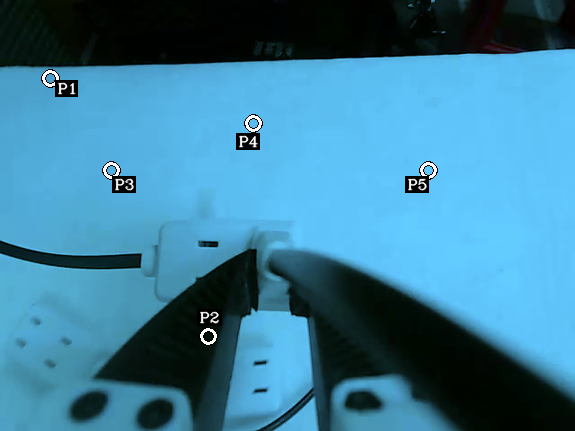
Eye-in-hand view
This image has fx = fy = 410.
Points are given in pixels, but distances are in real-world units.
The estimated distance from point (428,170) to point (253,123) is 124 millimeters.
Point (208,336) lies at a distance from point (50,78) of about 345 millimeters.
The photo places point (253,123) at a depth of 295 millimeters.
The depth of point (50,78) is 351 millimeters.
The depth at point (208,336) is 94 millimeters.
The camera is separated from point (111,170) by 291 millimeters.
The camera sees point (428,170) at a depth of 260 millimeters.
